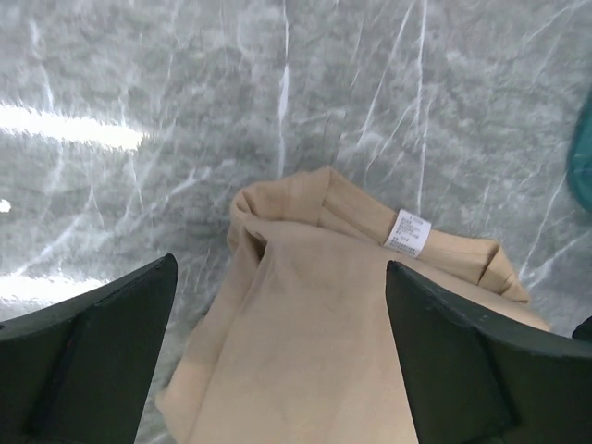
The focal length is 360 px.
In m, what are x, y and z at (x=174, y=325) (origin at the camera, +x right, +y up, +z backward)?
(-0.075, -0.063, -0.226)

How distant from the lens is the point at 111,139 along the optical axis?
0.196 metres

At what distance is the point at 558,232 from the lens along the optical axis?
1.060ft

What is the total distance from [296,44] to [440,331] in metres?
0.189

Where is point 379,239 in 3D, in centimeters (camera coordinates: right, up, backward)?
(6.2, -1.1, -26.3)

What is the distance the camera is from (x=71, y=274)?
20.2 centimetres

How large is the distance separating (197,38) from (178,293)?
5.89 inches

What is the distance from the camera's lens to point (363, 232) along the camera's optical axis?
258 millimetres

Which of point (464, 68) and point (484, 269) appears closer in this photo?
point (464, 68)

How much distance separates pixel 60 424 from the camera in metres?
0.078

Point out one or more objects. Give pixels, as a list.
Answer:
- tan shirt (314, 342)

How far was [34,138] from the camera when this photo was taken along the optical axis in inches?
7.27

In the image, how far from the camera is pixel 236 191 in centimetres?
22.3

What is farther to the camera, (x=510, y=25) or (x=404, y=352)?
(x=510, y=25)

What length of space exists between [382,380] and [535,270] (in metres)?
0.179

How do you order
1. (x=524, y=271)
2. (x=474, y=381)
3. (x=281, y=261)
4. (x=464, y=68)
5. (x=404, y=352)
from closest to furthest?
(x=474, y=381), (x=404, y=352), (x=281, y=261), (x=464, y=68), (x=524, y=271)

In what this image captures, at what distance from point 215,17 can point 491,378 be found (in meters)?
0.214

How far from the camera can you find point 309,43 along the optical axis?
0.221 meters
